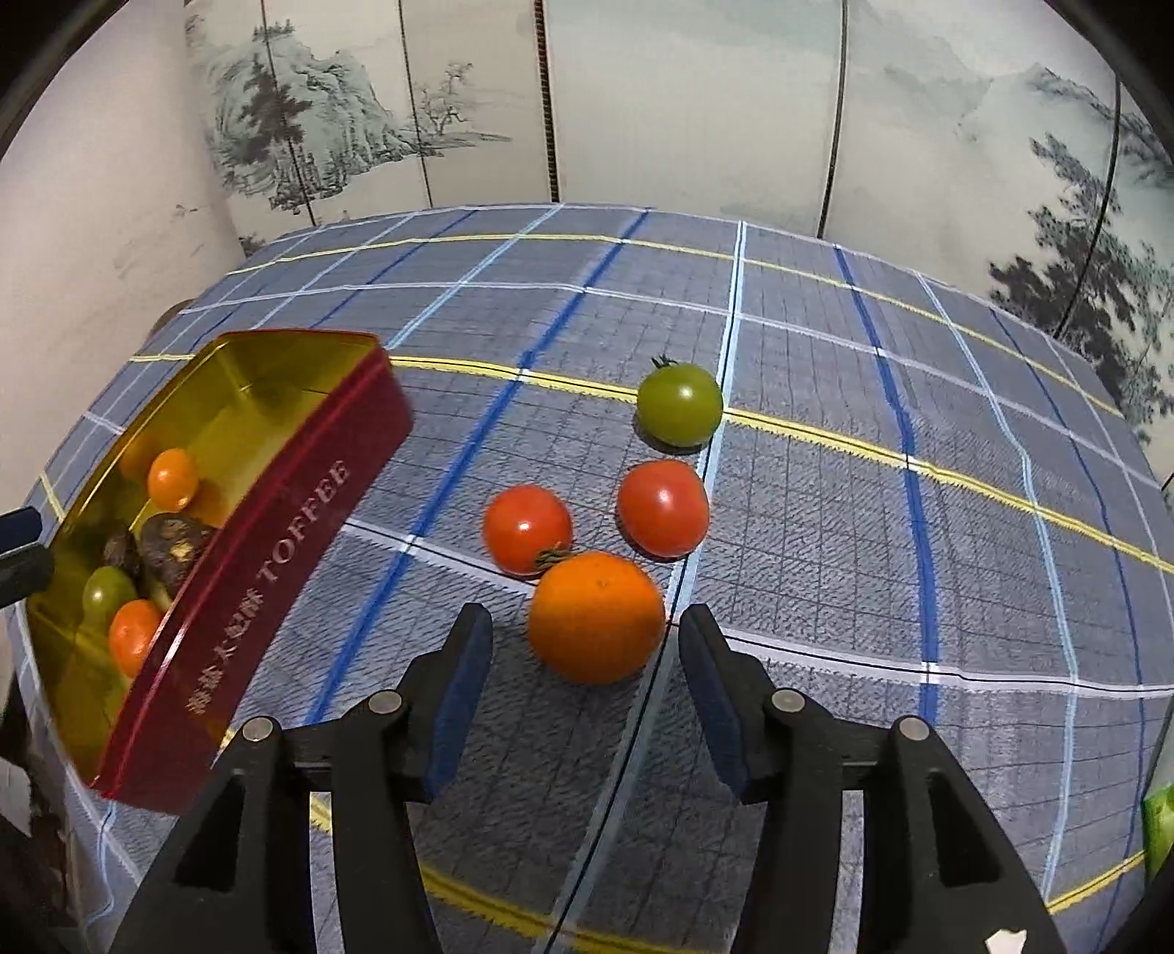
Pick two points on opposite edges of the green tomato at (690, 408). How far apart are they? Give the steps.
Physical span ≈ 3.7 cm
Endpoints: (636, 399), (723, 414)
Span in pixels = sqrt((723 - 636)^2 + (414 - 399)^2) = 88 px
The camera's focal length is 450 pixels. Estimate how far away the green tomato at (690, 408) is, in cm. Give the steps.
Distance from the camera = focal length * physical span / span in pixels = 450 * 3.7 / 88 = 18.9 cm
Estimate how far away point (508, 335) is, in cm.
26.0
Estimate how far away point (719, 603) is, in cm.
15.0
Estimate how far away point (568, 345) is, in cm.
24.9
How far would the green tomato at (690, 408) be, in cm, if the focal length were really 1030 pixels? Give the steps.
Distance from the camera = focal length * physical span / span in pixels = 1030 * 3.7 / 88 = 43.3 cm
